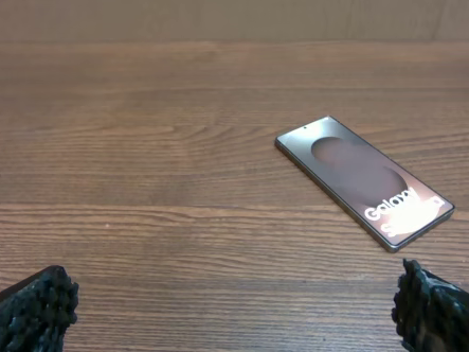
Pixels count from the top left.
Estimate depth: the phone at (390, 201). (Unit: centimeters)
It's roughly 29.9 cm from the lens.
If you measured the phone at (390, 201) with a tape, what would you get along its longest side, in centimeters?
I'd say 16.2 cm.
